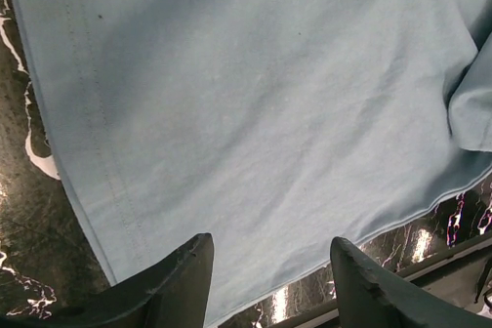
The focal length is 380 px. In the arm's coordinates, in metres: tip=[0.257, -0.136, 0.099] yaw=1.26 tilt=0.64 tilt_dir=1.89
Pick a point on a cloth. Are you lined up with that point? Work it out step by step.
Cloth: at (278, 104)
Where the gripper would land if it went straight down: (192, 162)
Gap right in the picture ≈ 0.055 m
Gap up in the picture ≈ 0.025 m
Picture right, in the arm's axes = (cos(yaw), sin(yaw)) = (cos(1.26), sin(1.26)) = (0.306, 0.952)
Picture up, in the arm's axes = (-sin(yaw), cos(yaw)) = (-0.952, 0.306)
Move = gap right * picture right + gap up * picture up = 0.055 * (0.306, 0.952) + 0.025 * (-0.952, 0.306) = (-0.007, 0.060) m
New position = tip + move = (0.257, -0.136) + (-0.007, 0.060) = (0.250, -0.076) m
Length of the move = sqrt((-0.007)^2 + 0.060^2) = 0.060 m
Lined up (within 0.02 m)? 0.060 >= 0.02, so no
